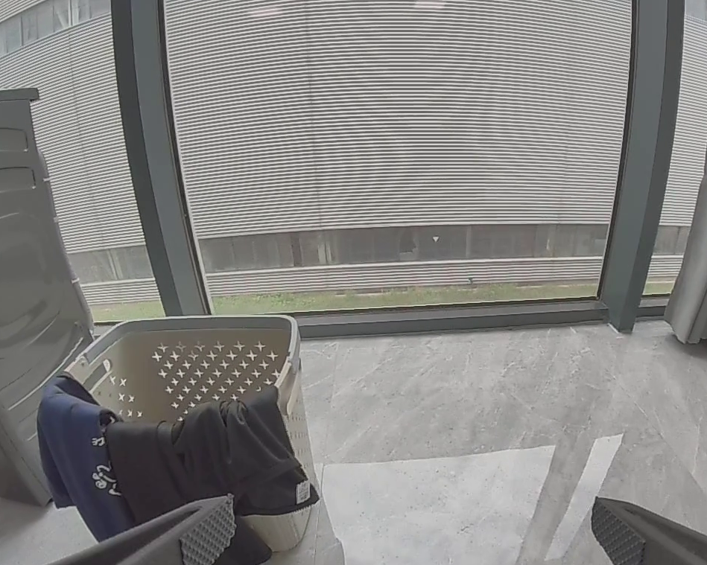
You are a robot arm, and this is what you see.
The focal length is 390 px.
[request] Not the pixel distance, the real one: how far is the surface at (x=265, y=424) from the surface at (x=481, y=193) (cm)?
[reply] about 98.5 cm
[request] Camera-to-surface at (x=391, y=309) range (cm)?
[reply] about 132.9 cm
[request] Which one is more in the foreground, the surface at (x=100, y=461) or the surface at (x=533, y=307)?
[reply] the surface at (x=100, y=461)
